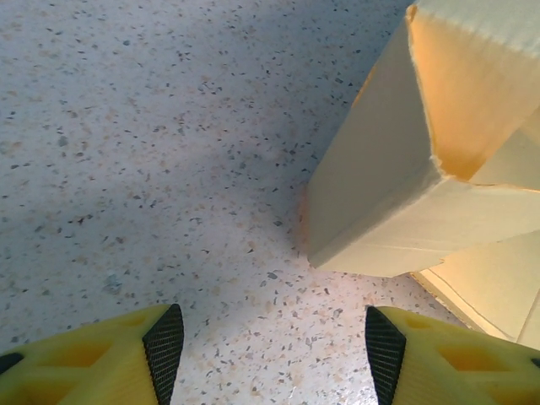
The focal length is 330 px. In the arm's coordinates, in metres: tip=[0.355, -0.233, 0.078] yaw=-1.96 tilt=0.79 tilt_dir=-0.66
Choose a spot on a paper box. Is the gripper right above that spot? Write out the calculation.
Paper box: at (426, 175)
Spot straight below the gripper: (237, 312)
Error right in the picture ~ 0.023 m
Error up in the picture ~ 0.032 m
Picture right, in the arm's axes = (cos(yaw), sin(yaw)) = (cos(-1.96), sin(-1.96)) = (-0.379, -0.925)
Picture up, in the arm's axes = (-sin(yaw), cos(yaw)) = (0.925, -0.379)
Move = error right * picture right + error up * picture up = 0.023 * (-0.379, -0.925) + 0.032 * (0.925, -0.379) = (0.021, -0.033) m
Goal = tip + move = (0.355, -0.233) + (0.021, -0.033) = (0.376, -0.266) m
Distance to move = sqrt(0.021**2 + (-0.033)**2) = 0.039 m
Lined up (within 0.02 m)? 0.039 >= 0.02, so no
